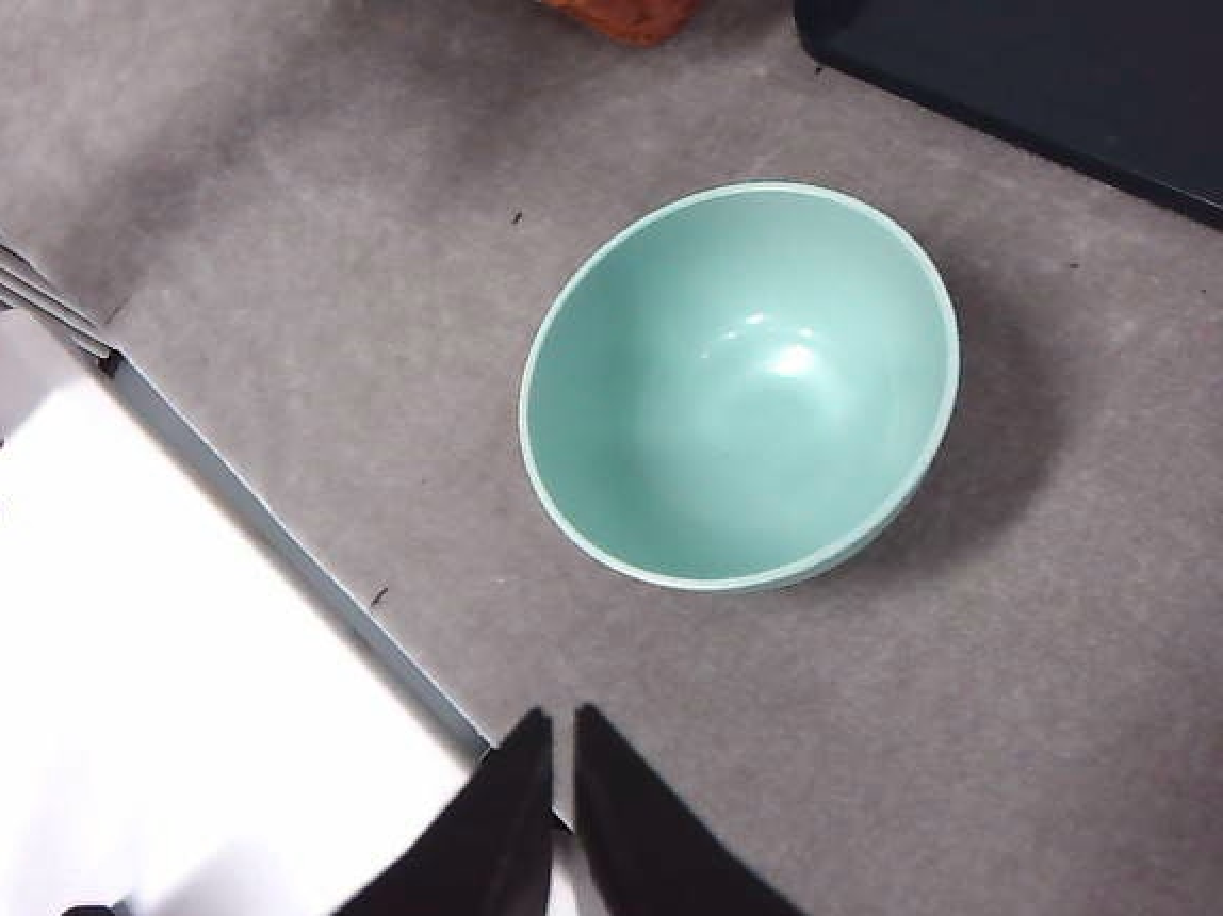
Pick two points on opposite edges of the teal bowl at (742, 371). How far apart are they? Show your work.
Physical size ≈ 11.7 cm
Edges: (523, 387), (955, 387)
Apparent size = 955 - 523 = 432 px
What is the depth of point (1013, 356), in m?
0.286
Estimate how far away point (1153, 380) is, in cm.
26.8
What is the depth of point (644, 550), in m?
0.275
